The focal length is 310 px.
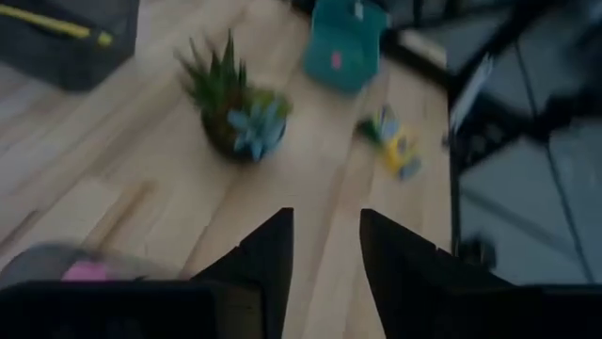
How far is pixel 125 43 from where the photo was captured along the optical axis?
15.29 inches

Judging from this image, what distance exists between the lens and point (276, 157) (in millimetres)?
422

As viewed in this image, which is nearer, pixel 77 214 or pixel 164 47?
pixel 77 214

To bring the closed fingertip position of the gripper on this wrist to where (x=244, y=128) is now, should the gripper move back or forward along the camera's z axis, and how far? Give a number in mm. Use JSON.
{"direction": "forward", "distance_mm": 204}

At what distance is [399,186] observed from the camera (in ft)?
1.593

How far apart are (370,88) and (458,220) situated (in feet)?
0.962

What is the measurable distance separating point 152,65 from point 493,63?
0.645 metres

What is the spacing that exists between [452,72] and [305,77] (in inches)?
15.92

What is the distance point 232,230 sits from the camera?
0.345 m

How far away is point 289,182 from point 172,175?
145mm

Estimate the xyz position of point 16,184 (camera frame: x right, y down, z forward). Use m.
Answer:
(-0.273, 0.011, 0.287)

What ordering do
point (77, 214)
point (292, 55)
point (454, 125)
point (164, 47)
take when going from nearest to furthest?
point (77, 214)
point (164, 47)
point (292, 55)
point (454, 125)

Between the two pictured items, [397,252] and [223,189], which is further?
[223,189]

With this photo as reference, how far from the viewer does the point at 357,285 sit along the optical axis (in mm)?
370

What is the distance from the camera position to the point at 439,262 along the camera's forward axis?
0.220 feet

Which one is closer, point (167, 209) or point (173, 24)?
point (167, 209)

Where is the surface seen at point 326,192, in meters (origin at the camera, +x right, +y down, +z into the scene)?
(0.033, 0.028, 0.424)

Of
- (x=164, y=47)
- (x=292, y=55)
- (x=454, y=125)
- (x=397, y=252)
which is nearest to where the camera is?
(x=397, y=252)

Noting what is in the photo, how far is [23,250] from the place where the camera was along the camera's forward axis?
263 mm

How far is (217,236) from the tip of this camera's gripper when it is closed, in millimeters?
253

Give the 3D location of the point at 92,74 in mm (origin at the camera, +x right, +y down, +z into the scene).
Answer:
(-245, -113, 351)

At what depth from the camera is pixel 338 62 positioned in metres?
0.504

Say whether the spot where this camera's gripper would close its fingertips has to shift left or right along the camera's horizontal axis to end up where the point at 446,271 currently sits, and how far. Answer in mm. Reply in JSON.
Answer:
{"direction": "right", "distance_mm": 20}

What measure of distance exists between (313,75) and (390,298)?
0.492 m

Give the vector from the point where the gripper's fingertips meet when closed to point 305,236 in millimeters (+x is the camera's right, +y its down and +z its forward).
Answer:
(-7, 60, 267)

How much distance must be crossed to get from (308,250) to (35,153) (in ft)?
1.014

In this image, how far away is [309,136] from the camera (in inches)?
18.45
